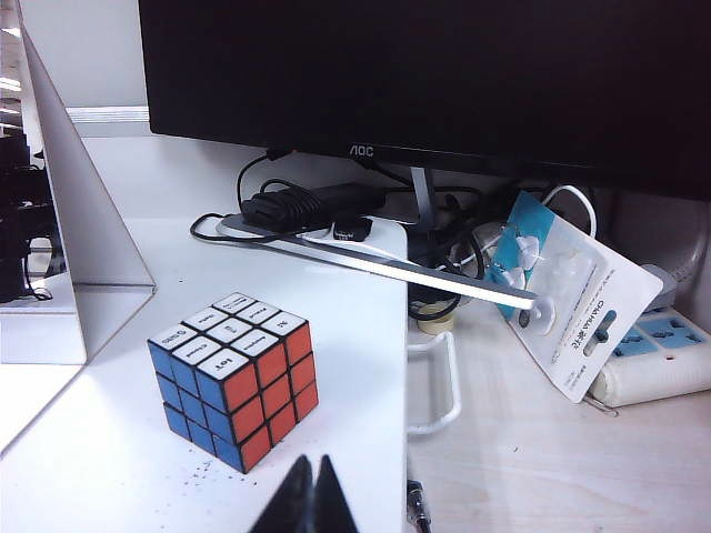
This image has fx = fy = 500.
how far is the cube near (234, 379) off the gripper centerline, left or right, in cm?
left by 4.8 cm
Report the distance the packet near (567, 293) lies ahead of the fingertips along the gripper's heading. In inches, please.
9.9 in
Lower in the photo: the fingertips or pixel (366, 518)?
pixel (366, 518)
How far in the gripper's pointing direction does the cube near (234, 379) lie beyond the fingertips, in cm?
9.9 cm
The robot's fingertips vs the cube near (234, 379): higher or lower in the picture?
lower
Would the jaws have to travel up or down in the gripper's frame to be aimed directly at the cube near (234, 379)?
down
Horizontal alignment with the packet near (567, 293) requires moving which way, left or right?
right
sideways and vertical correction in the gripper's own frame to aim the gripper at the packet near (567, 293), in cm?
right by 15.7 cm, then down by 13.4 cm
